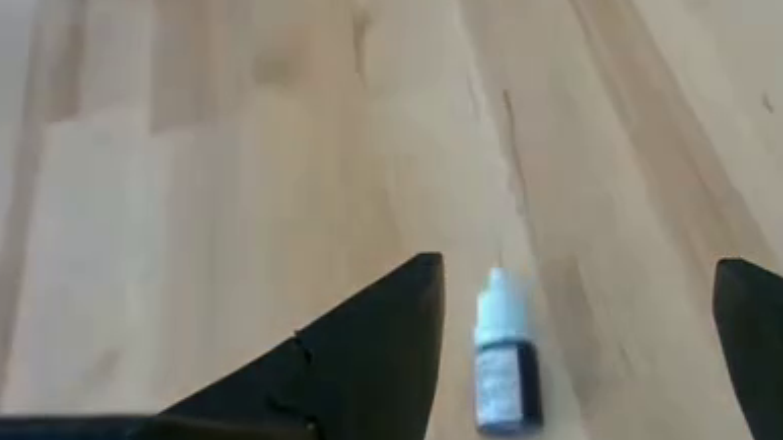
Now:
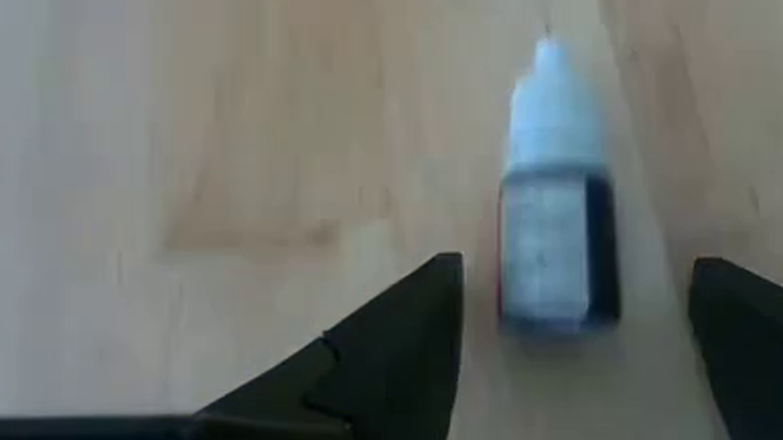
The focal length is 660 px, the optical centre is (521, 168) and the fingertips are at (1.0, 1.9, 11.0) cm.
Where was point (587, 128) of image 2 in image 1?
[518, 319]
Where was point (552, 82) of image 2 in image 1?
[499, 293]
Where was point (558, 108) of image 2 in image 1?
[502, 308]
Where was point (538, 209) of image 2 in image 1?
[493, 365]
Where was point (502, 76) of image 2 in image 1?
[472, 290]
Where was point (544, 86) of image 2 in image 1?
[495, 295]
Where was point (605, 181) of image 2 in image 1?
[531, 346]
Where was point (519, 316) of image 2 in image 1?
[485, 425]
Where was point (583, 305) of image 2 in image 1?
[519, 414]
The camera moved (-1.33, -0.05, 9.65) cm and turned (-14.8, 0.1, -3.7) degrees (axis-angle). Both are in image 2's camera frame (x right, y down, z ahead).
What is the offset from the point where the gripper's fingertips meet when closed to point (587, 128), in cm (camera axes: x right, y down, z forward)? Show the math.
In image 1: (518, 319)
Lens distortion: small
Corrected for the turn = (518, 319) rotated by (14.8, -0.1, 3.7) degrees = (513, 146)
Shift in x = 513 − 587 = -74 px
Pixels from centre = 513 − 521 = -8 px
Depth = (focal length × move right − pixels from centre × move ahead) ÷ shift = (660 × (-1.33) − (-8) × 9.65) ÷ (-74) = (-877.8 − (-77.2)) ÷ (-74) = -800.6 ÷ (-74) = 10.8 cm
Right of the camera = (x − centre x) × depth ÷ focal length = (587 − 521) × 10.8 ÷ 660 = 1.1 cm
Down from the camera = (y − centre y) × depth ÷ focal length = (128 − 168) × 10.8 ÷ 660 = -0.7 cm
From the fingertips = (right, down, depth) − fingertips = (1.1, -0.7, 10.8) − (1.0, 1.9, 11.0) = (0.1, -2.6, -0.2) cm
Is that point where the fingertips would close? no
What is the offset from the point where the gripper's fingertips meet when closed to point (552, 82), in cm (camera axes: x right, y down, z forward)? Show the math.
In image 1: (499, 293)
Lens distortion: small
Corrected for the turn = (499, 293) rotated by (14.8, -0.1, 3.7) degrees = (496, 119)
Shift in x = 496 − 552 = -56 px
Pixels from centre = 496 − 521 = -25 px
Depth = (focal length × move right − pixels from centre × move ahead) ÷ shift = (660 × (-1.33) − (-25) × 9.65) ÷ (-56) = (-877.8 − (-241.25)) ÷ (-56) = -636.55 ÷ (-56) = 11.4 cm
Right of the camera = (x − centre x) × depth ÷ focal length = (552 − 521) × 11.4 ÷ 660 = 0.5 cm
Down from the camera = (y − centre y) × depth ÷ focal length = (82 − 168) × 11.4 ÷ 660 = -1.5 cm
From the fingertips = (right, down, depth) − fingertips = (0.5, -1.5, 11.4) − (1.0, 1.9, 11.0) = (-0.5, -3.4, 0.4) cm
Is that point where the fingertips would close? no
